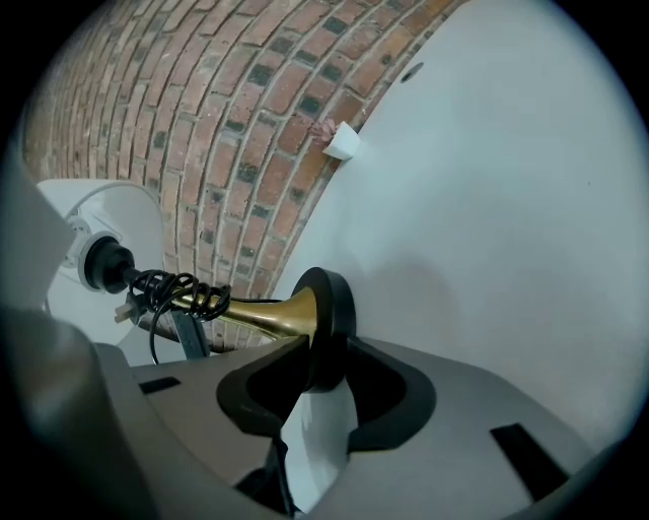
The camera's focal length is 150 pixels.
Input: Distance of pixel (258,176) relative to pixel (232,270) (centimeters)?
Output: ~28.0 cm
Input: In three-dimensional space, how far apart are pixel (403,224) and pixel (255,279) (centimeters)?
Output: ~44.6 cm
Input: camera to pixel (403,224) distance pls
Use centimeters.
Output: ~12.1 cm
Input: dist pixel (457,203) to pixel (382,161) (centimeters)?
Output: ~11.9 cm
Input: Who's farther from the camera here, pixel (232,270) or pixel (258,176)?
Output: Pixel (232,270)
